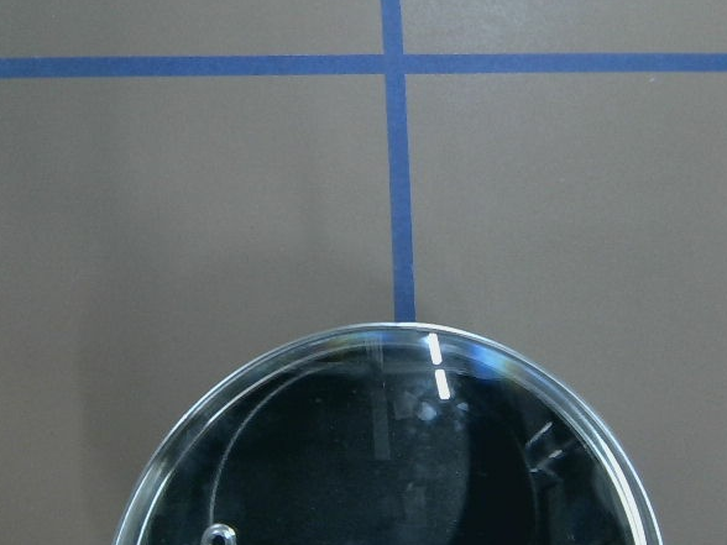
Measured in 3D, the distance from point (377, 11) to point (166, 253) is 15.9 centimeters.
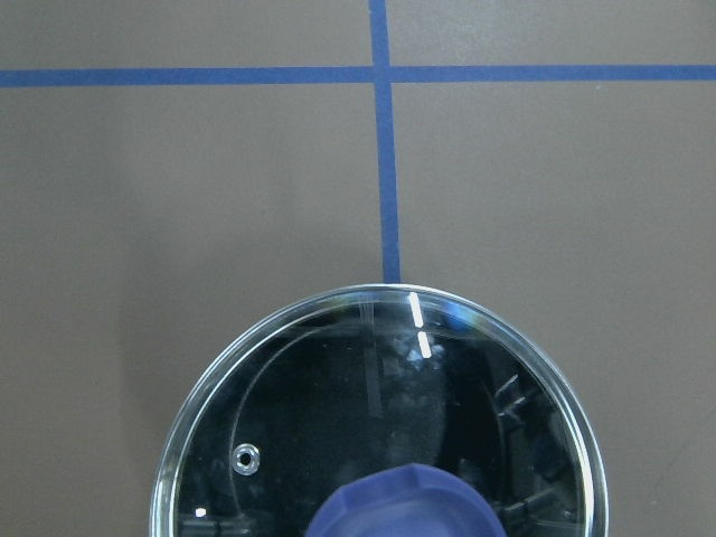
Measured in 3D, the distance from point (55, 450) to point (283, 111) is 22.3 centimeters.
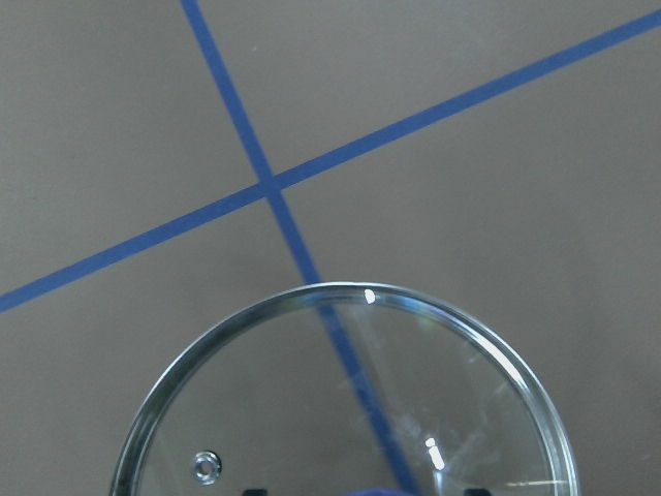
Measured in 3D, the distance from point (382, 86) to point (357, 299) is 16.1 centimeters.
